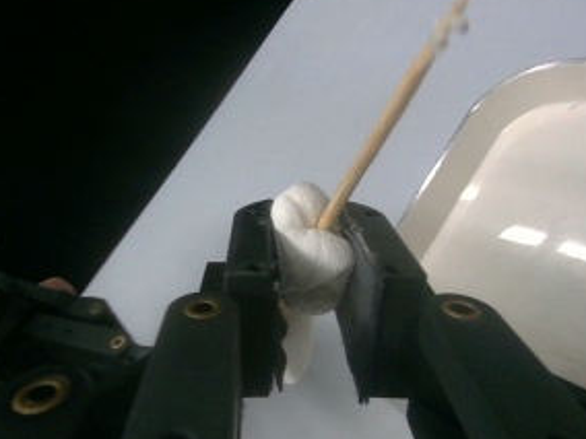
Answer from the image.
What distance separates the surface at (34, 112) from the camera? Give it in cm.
Its depth is about 91.1 cm.
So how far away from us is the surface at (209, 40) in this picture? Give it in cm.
Depth: 104.8 cm.
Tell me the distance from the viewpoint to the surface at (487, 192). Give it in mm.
It's roughly 206 mm from the lens.
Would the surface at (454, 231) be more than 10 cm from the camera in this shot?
yes
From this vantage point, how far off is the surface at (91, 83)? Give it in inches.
Close to 37.3 in.
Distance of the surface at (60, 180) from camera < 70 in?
yes
